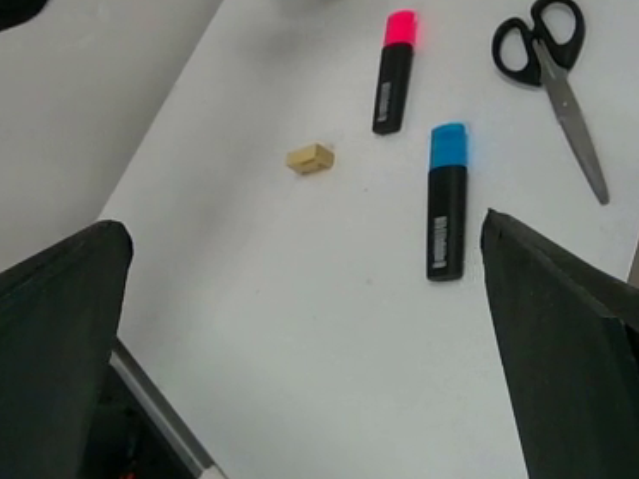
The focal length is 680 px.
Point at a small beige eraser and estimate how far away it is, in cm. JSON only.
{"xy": [315, 157], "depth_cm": 53.0}
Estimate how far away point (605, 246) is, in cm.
35.8
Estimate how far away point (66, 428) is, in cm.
11.3
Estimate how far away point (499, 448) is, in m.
0.347
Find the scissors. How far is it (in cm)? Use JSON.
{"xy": [552, 57], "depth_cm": 43.2}
